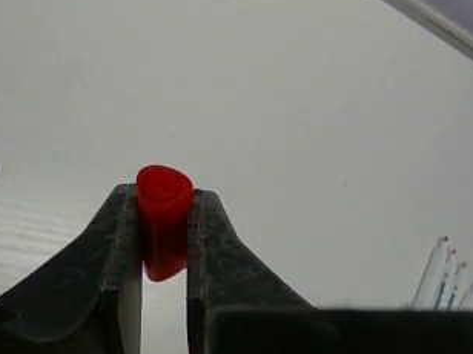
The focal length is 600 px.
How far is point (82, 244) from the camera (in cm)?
10.4
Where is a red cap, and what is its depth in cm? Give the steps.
Pixel: (165, 190)
Endpoints: (165, 167), (165, 279)
Span in pixels = 279 - 167 = 112 px
Actual span ≈ 2.5 cm
Distance = focal length × actual span / span in pixels = 600 × 2.5 / 112 = 13.4 cm
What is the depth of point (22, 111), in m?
0.355
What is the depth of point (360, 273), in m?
0.512
